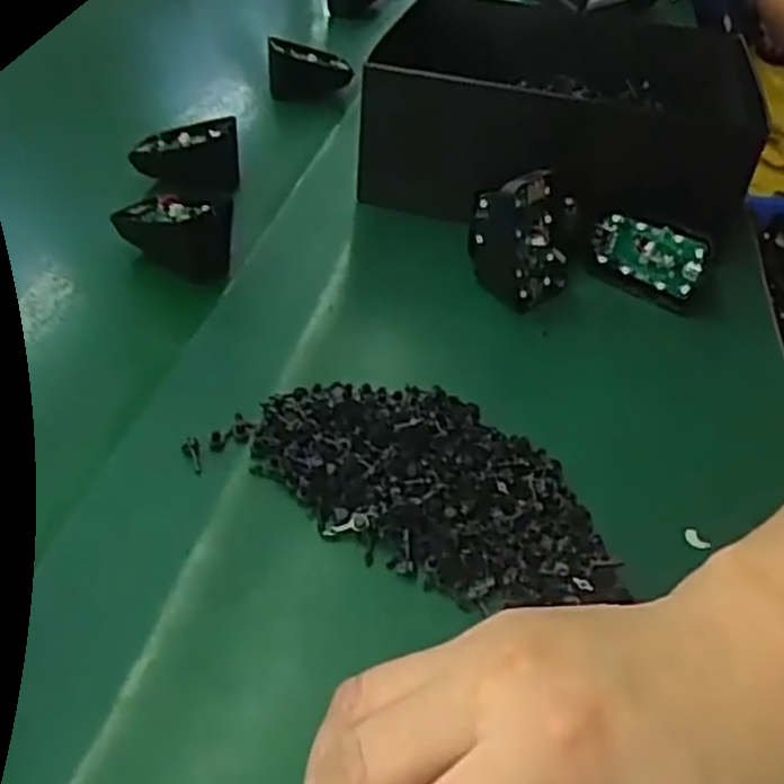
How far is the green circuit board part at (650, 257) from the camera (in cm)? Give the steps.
Endpoints: (593, 231), (703, 275)
Real size ≈ 6.6 cm
Size in pixels = √((703 - 593)² + (275 - 231)²) = 118 px
Focal length ≈ 830 px
Distance from the camera = focal length · real size / size in pixels = 830 · 6.6 / 118 = 46.4 cm
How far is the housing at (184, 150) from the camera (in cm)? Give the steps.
Endpoints: (128, 155), (238, 155)
Real size ≈ 7.2 cm
Size in pixels = 238 - 128 = 110 px
Distance from the camera = focal length · real size / size in pixels = 830 · 7.2 / 110 = 54.3 cm
